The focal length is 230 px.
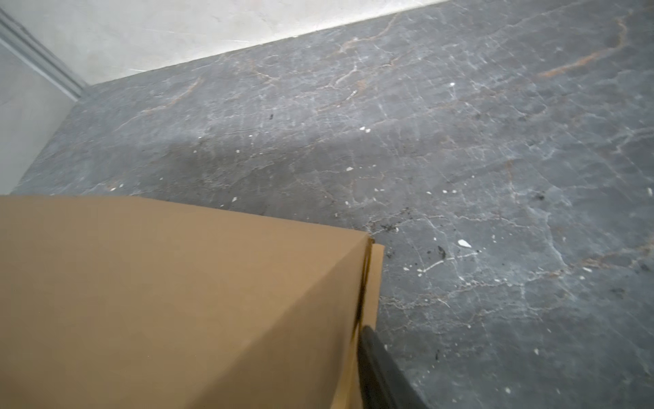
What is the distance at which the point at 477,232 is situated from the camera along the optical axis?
0.189 meters

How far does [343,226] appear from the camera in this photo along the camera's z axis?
22.2 centimetres

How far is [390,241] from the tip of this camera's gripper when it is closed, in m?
0.132

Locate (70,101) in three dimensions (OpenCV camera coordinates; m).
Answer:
(-0.597, -0.241, 0.567)

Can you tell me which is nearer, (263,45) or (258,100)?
(258,100)

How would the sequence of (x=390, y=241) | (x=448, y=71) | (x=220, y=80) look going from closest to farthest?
(x=390, y=241) → (x=448, y=71) → (x=220, y=80)

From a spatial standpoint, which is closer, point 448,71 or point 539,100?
point 539,100

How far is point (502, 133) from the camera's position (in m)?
0.221

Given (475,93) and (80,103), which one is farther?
(80,103)

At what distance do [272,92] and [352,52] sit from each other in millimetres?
127

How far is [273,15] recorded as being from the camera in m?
0.400

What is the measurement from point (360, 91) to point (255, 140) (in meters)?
0.148

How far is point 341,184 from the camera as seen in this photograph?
0.795 ft

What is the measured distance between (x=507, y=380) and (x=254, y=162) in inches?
11.41

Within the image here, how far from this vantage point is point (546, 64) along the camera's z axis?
0.240 meters

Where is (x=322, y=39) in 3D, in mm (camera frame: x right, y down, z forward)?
(16, -245, 364)

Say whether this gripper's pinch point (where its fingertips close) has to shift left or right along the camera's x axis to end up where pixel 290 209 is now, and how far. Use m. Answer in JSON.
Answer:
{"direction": "left", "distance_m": 0.023}

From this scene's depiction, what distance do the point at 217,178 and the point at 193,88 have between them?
21.0cm

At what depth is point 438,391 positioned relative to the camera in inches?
6.07

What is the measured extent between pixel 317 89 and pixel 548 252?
28.9 centimetres

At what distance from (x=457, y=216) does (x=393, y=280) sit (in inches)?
3.04

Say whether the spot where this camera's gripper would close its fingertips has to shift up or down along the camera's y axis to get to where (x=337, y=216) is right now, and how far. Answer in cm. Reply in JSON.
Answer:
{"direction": "up", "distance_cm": 3.9}

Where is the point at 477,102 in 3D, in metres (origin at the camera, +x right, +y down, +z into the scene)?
(0.175, -0.102, 0.243)

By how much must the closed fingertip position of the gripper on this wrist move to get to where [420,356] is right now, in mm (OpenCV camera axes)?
(79, 51, 70)

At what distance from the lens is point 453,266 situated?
0.602 feet

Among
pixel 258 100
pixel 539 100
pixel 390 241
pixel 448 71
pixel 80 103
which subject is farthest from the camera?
pixel 80 103

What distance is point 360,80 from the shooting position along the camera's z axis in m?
0.303
